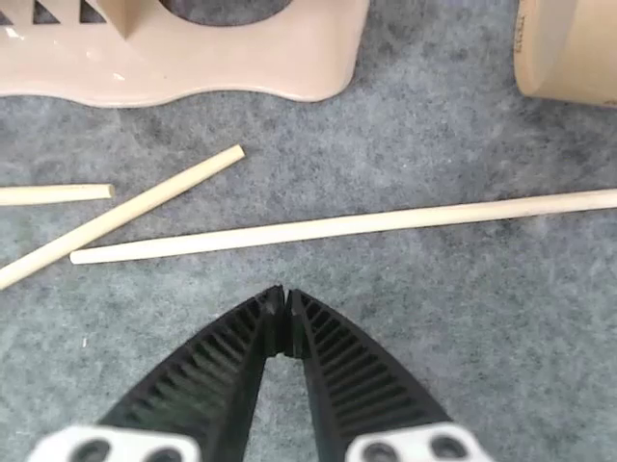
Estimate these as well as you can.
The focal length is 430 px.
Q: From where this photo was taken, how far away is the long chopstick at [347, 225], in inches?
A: Roughly 5.4 inches.
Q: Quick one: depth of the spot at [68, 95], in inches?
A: 5.7 inches from the camera.
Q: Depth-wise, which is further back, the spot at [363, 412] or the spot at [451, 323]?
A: The spot at [451, 323], it's more distant.
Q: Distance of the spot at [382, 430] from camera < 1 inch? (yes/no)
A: no
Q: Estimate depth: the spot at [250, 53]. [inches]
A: Looks like 5.8 inches.
